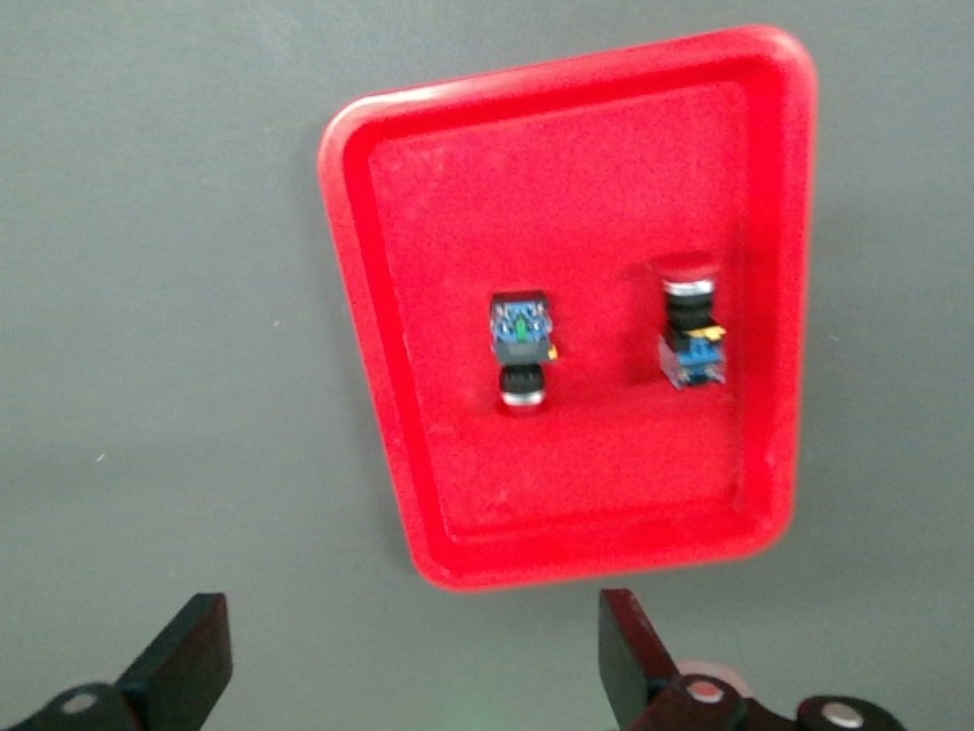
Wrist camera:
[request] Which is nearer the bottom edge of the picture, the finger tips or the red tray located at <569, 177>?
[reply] the finger tips
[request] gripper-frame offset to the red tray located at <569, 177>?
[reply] right 7.7 centimeters, then up 17.0 centimeters, then forward 22.5 centimeters
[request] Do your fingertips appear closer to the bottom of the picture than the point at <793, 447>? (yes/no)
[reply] yes
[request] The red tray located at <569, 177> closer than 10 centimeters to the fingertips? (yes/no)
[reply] no
